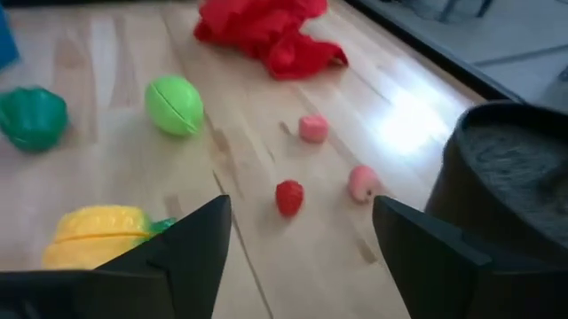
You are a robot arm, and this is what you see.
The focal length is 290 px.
Suppose you tipped the photo onto its side so its top edge faced right. Which of the dark green toy pepper at (x=32, y=107) or the red toy tomato at (x=288, y=189) would sit nearer the left edge?
(A) the dark green toy pepper
(B) the red toy tomato
Answer: (B) the red toy tomato
If you trim the photo inward from its left edge, which gets cut off first, the dark green toy pepper at (x=32, y=107) or the red toy tomato at (x=288, y=189)?
(A) the red toy tomato
(B) the dark green toy pepper
Answer: (B) the dark green toy pepper
If a vertical line is drawn on the image halfway between the red toy tomato at (x=288, y=189) and the dark green toy pepper at (x=32, y=107), is the red toy tomato at (x=288, y=189) to its right or left?
(A) right
(B) left
Answer: (A) right
